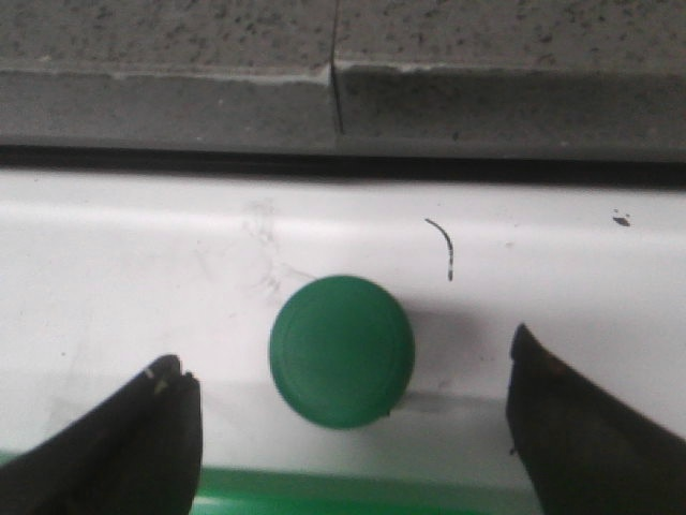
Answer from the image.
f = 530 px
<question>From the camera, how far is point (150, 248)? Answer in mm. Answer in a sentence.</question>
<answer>It's about 225 mm away.</answer>
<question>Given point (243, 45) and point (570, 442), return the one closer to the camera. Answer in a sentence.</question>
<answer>That would be point (570, 442).</answer>
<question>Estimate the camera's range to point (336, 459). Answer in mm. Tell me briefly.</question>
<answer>Close to 189 mm.</answer>
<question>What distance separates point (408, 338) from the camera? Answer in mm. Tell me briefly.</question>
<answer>136 mm or so.</answer>
